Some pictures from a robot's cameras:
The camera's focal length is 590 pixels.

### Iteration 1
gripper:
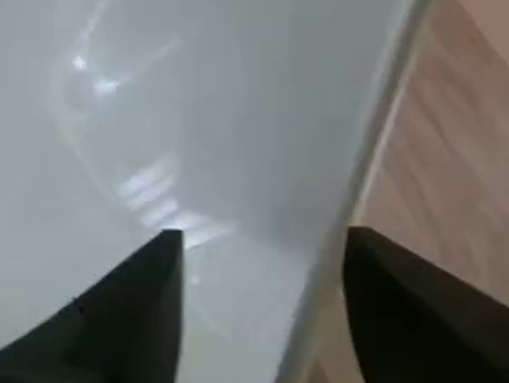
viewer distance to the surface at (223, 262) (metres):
0.176

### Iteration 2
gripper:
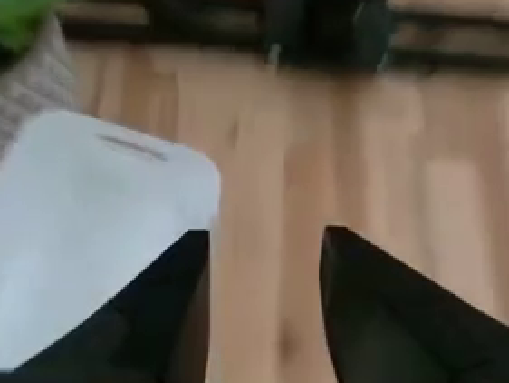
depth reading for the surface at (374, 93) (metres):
0.553
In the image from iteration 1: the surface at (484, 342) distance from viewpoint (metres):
0.066
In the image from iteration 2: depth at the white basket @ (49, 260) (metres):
0.373
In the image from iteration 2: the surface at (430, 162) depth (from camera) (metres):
0.520
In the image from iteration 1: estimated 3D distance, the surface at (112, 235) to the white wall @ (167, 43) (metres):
0.066
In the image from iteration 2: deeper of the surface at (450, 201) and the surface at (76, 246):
surface at (450, 201)
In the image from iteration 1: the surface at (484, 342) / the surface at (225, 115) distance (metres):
0.130
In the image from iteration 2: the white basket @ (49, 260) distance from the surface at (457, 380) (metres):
0.350
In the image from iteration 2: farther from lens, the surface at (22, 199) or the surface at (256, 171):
surface at (256, 171)
